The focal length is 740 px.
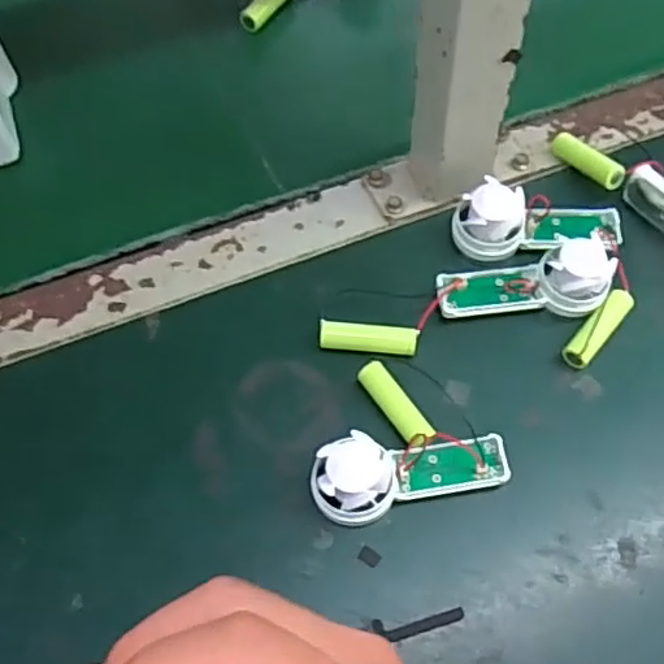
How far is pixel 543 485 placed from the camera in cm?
35.7

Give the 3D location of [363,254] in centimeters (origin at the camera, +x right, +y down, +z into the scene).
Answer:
(1.9, -4.4, 42.6)

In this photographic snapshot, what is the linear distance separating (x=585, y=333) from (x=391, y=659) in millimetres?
226

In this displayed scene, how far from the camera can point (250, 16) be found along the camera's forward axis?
20.80 inches

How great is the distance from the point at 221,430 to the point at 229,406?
0.044ft

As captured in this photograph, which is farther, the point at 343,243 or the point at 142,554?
the point at 343,243

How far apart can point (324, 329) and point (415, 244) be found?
8.1 cm

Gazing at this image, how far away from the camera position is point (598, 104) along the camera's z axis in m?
0.484

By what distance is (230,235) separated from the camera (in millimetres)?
438

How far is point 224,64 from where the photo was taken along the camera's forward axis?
0.528 meters

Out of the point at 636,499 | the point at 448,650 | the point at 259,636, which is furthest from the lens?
the point at 636,499

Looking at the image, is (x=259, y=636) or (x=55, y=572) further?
(x=55, y=572)

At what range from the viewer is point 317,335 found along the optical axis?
0.388 metres

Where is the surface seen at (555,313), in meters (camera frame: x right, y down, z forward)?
(0.124, -0.010, 0.402)

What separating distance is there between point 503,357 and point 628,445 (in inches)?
3.10

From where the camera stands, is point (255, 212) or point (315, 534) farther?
point (255, 212)

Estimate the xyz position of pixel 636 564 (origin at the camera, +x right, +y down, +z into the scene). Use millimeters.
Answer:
(146, 111, 336)

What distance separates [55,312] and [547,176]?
29.5cm

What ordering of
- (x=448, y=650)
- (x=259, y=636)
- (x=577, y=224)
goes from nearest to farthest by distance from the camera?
(x=259, y=636)
(x=448, y=650)
(x=577, y=224)

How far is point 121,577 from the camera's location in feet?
1.127

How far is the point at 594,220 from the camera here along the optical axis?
421 millimetres

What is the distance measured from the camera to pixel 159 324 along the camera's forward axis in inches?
15.93

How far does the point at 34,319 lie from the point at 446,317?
0.720 feet
